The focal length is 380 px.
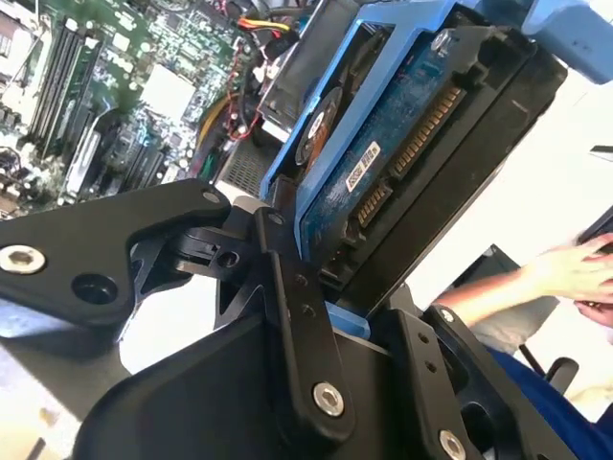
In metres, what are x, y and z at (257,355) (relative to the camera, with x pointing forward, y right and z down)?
(0.074, -0.010, 0.024)

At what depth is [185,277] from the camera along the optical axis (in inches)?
3.97

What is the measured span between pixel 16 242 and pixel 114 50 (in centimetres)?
39.6

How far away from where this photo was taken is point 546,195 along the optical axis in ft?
1.935

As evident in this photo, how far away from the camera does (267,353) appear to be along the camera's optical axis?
0.075 meters

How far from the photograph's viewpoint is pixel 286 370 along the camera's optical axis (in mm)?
67

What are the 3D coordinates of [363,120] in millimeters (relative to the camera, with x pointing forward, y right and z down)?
(114, 17, -34)

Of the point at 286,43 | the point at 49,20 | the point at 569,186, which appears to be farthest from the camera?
the point at 569,186

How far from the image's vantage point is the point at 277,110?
0.946ft

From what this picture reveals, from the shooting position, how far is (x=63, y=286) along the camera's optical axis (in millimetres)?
61

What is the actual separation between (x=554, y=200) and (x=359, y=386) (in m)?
0.653

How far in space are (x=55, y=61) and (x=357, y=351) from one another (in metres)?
0.448

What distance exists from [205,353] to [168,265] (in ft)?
0.120

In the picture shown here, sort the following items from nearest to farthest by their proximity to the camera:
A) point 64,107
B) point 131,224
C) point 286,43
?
point 131,224
point 286,43
point 64,107

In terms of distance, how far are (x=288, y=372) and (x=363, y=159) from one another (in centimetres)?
6.4

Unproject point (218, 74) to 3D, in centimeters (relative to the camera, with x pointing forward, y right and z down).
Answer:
(39.4, -9.3, -16.7)

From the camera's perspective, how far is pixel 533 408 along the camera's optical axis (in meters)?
0.092

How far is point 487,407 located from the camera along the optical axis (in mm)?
93

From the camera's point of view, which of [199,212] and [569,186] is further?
[569,186]

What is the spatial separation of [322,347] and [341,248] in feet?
0.114

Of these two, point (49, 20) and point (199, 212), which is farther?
point (49, 20)

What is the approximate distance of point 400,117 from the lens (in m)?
0.098

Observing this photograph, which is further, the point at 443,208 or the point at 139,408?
the point at 443,208
